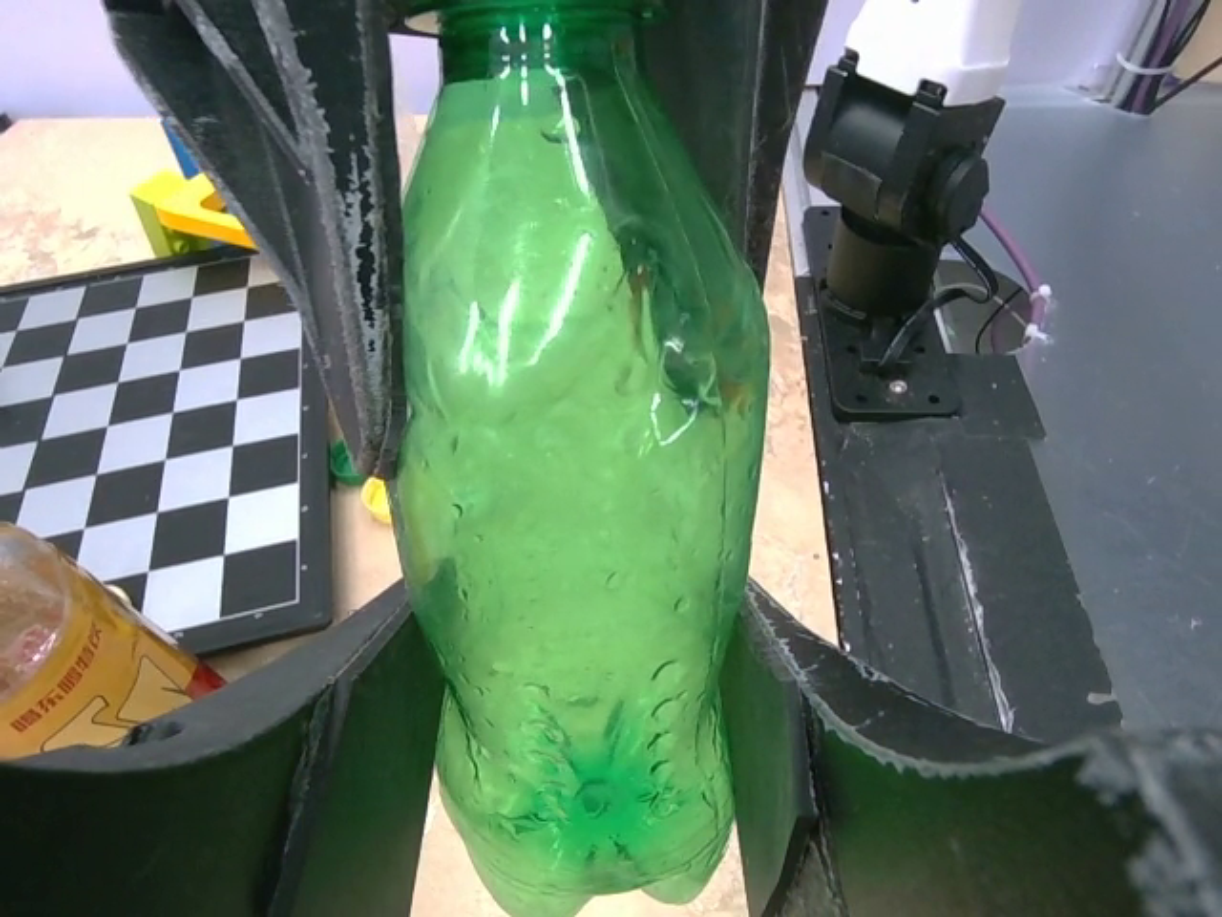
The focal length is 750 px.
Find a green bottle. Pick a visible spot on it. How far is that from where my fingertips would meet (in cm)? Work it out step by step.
Where the fingertips would meet: pixel (581, 587), depth ≈ 14.8 cm
Green bottle: pixel (587, 323), depth ≈ 8.5 cm
Forward = object depth - fingertip depth = 8.5 - 14.8 = -6.3 cm
Right of the fingertips ≈ 0.4 cm
Down from the fingertips ≈ -4.0 cm
Straight-line distance = √(forward² + right² + down²) = √((-6.3)² + 0.4² + (-4.0)²) = 7.5 cm
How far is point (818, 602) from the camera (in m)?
0.35
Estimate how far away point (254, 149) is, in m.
0.09
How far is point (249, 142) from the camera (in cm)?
8.8
